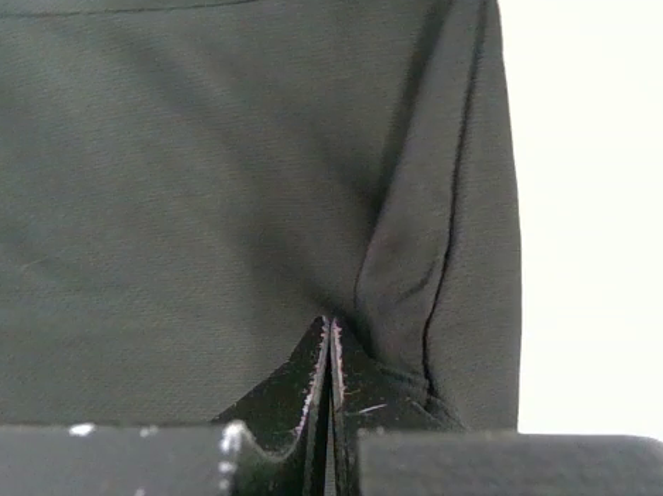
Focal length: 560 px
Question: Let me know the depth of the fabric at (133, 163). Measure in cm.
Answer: 16.4 centimetres.

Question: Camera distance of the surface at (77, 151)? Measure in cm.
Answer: 16.5 centimetres.

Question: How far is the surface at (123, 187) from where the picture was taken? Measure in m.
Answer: 0.164 metres.

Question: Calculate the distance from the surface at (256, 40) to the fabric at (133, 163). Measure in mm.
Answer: 50 millimetres.

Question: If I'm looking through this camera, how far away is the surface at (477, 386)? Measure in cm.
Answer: 15.4 centimetres.

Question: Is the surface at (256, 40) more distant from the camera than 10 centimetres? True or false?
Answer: True.

